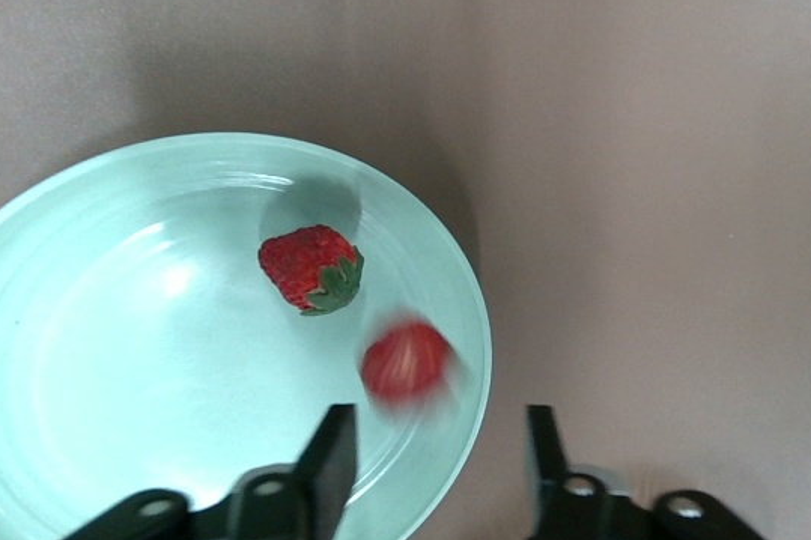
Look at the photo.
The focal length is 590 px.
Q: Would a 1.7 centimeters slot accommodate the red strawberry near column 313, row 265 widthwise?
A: no
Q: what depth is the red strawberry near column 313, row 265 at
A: 207 millimeters
